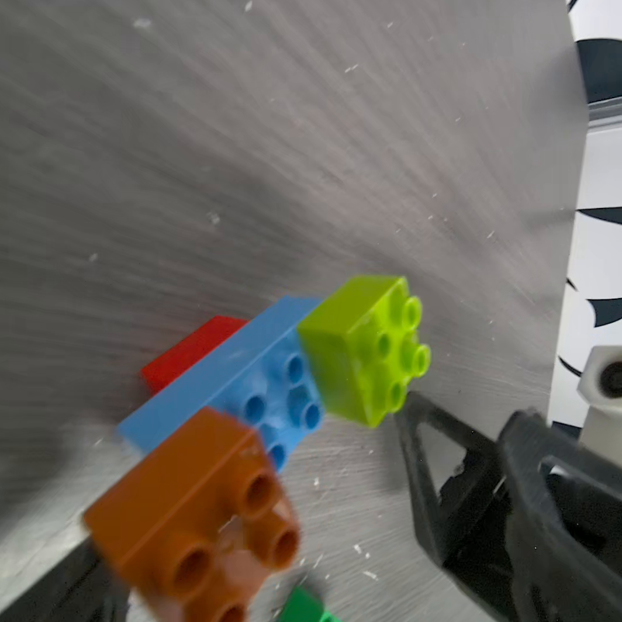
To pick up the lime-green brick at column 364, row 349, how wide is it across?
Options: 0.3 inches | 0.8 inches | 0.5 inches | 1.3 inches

1.3 inches

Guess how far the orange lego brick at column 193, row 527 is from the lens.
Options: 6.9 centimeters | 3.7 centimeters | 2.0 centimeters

6.9 centimeters

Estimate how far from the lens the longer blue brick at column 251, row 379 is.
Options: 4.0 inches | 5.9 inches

4.0 inches

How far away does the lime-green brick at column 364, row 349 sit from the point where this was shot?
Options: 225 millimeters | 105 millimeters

105 millimeters

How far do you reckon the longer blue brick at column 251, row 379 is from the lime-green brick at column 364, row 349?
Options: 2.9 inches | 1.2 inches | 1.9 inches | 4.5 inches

1.2 inches

